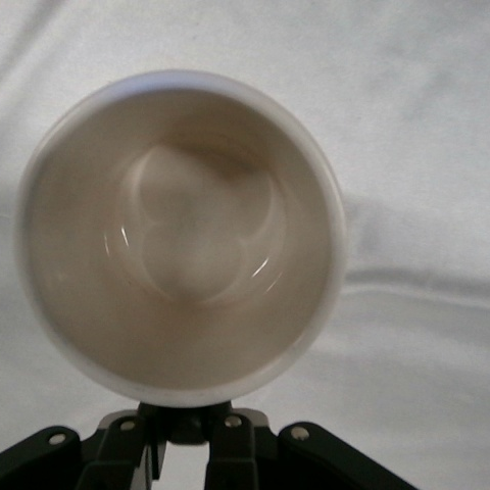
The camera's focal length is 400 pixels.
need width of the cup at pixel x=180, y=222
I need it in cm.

9.9 cm

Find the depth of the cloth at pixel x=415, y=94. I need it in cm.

24.5 cm

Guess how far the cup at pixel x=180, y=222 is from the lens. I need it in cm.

18.2 cm

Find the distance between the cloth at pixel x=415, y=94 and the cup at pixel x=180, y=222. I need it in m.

0.176 m

